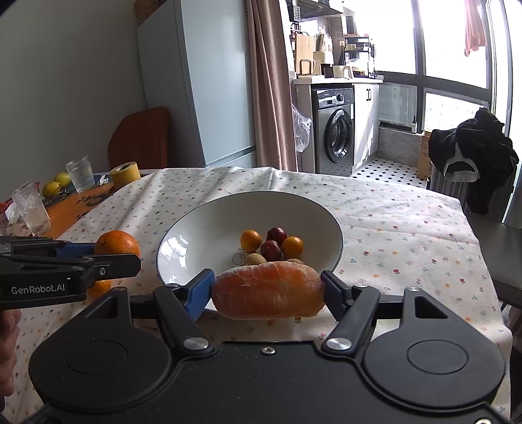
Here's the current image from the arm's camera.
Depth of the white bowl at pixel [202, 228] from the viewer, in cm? 31.7
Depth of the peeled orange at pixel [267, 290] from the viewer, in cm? 12.3
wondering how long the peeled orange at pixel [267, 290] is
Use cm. 6.1
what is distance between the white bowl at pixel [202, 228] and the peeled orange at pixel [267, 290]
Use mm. 213
